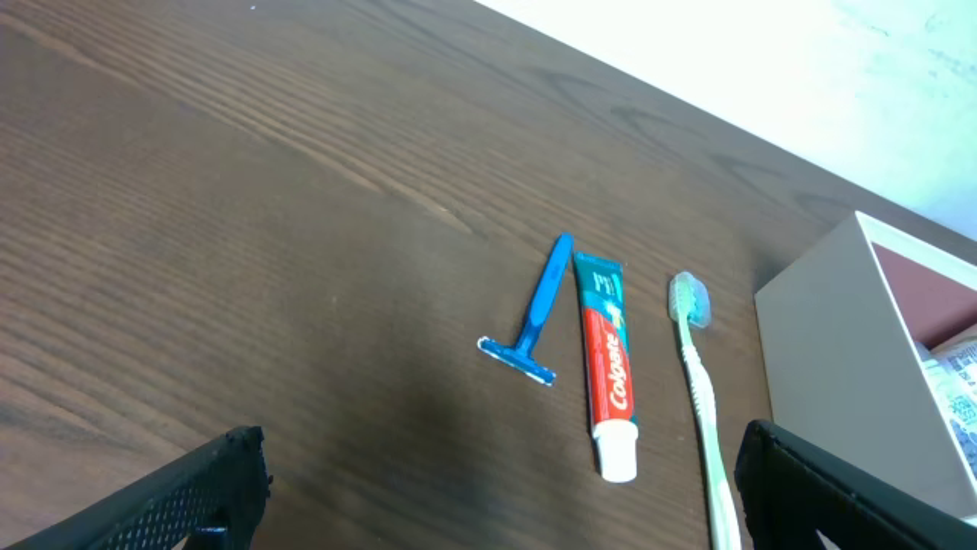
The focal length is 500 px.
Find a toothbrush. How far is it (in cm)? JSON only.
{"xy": [690, 312], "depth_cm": 32.2}
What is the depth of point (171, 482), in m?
0.069
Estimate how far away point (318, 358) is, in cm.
23.0
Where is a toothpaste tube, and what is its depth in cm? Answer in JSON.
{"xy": [599, 272], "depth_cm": 31.9}
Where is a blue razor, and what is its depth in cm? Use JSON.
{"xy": [513, 356], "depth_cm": 26.1}
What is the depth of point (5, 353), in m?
0.189
